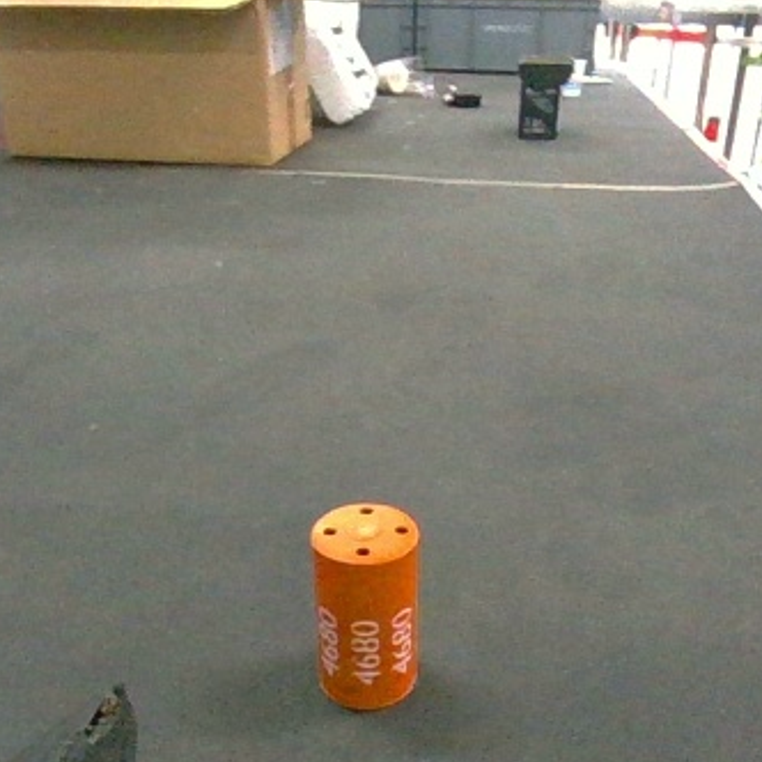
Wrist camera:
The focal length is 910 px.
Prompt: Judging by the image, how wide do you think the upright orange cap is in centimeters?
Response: around 4.4 cm

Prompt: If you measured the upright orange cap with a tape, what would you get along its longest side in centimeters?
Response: around 9.1 cm

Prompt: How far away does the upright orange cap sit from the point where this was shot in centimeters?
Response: around 37.2 cm

